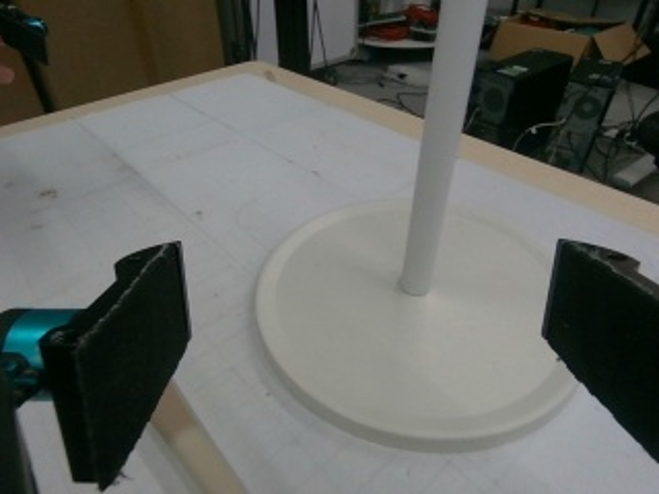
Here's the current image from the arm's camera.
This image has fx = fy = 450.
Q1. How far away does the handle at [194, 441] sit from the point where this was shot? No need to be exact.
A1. Roughly 22 cm.

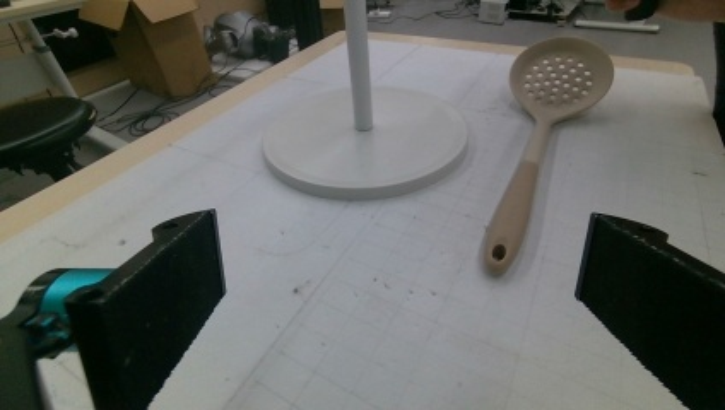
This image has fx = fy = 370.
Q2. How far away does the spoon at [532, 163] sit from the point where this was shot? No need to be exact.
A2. Roughly 33 cm.

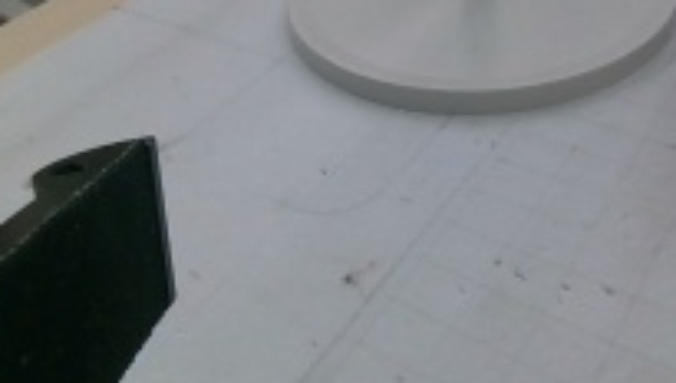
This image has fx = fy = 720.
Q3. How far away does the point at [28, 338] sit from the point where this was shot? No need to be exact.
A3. Roughly 7 cm.

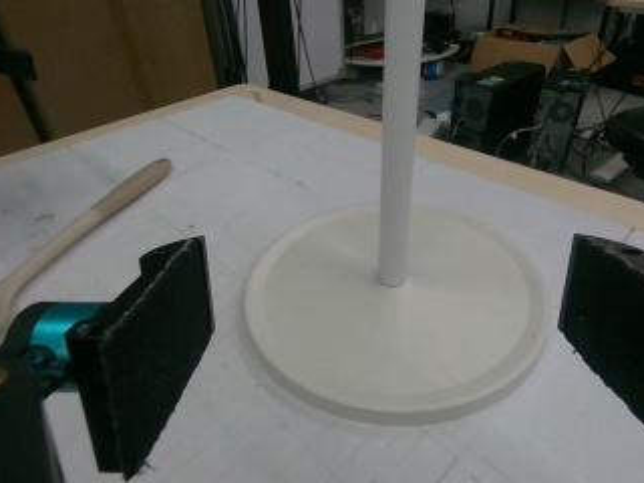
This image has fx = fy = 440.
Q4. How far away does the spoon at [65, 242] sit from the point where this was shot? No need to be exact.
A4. Roughly 39 cm.

